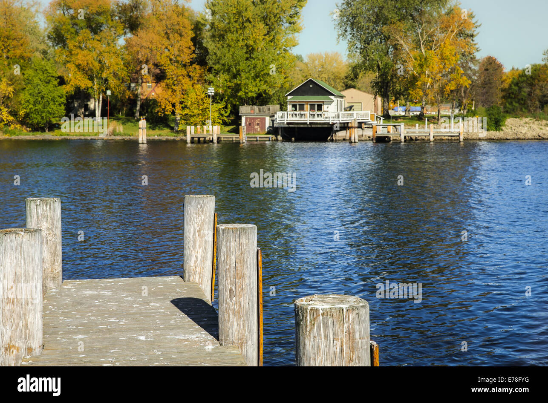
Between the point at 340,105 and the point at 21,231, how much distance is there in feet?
242

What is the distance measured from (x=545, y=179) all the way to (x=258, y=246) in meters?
23.9

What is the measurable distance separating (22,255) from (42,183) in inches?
1122

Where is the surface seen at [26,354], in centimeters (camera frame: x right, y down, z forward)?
(-265, 163, 626)

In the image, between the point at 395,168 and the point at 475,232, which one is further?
the point at 395,168

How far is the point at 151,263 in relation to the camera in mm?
15326

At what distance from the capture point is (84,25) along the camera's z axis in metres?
79.4

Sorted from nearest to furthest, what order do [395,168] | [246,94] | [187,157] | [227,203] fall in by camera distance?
1. [227,203]
2. [395,168]
3. [187,157]
4. [246,94]

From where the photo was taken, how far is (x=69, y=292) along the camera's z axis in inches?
357

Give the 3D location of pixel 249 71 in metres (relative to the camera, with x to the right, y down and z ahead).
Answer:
(-3.06, -16.52, 74.28)

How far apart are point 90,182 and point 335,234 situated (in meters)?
19.1

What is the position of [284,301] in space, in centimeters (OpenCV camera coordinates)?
(21, 210, 1227)

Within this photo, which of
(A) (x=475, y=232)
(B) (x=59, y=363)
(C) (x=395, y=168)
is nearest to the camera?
(B) (x=59, y=363)

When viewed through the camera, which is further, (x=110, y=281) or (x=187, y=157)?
(x=187, y=157)

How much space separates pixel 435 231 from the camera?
1968 cm

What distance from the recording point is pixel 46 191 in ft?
96.2

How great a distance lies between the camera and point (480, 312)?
11.8m

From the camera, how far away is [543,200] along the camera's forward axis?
1053 inches

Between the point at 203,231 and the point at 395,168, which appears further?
the point at 395,168

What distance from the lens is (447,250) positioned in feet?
55.6

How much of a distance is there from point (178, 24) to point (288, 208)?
58145 millimetres

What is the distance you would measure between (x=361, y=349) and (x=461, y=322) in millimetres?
7551

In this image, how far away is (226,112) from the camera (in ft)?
257
